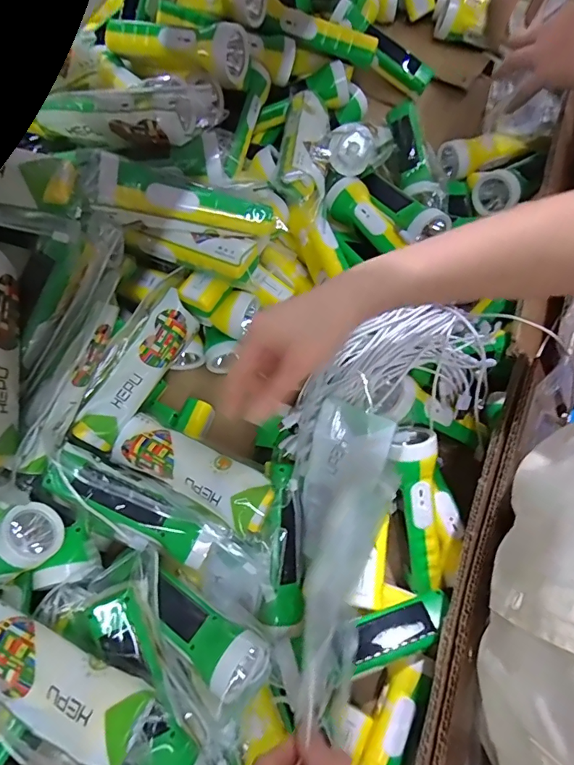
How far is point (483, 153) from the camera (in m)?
0.59
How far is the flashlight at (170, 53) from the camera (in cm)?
49.5
